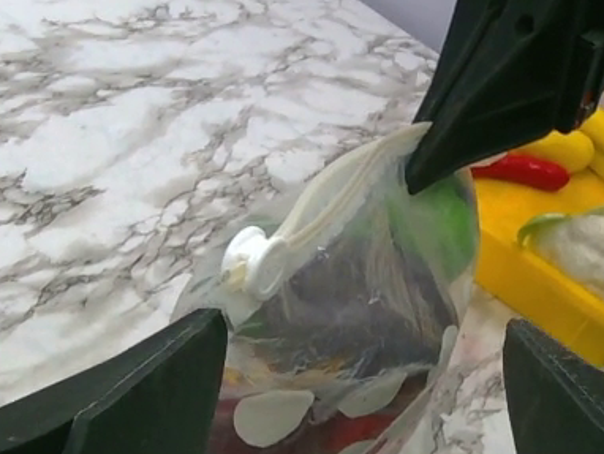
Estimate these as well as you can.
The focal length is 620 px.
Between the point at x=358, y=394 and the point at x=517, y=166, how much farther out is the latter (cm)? Approx. 42.1 cm
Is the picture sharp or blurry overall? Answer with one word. Blurry
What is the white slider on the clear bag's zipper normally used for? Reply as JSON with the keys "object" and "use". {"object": "zipper slider", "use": "opening and closing the bag"}
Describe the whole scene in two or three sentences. A clear plastic zip bag with colourful contents is on a white surface with grey marbling, and a black gripper part is touching the top of its zipper. At the right is a yellow container with items that look like vegetables, including something long and red and something white with green leaves. Dark gripper fingers also show at the lower left and lower right edges.
